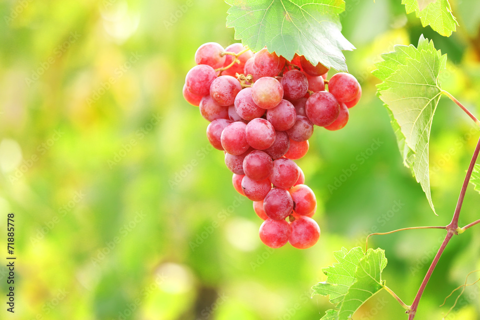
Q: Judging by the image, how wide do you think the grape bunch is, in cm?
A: 10.2 centimeters
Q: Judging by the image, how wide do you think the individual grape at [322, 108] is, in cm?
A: 2.2 centimeters
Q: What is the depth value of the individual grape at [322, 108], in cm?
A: 34.8 centimeters
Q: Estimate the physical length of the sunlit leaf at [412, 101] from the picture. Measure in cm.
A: 10.7 centimeters
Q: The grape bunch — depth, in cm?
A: 34.5 centimeters
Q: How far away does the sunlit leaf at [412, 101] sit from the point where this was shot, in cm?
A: 34.7 centimeters
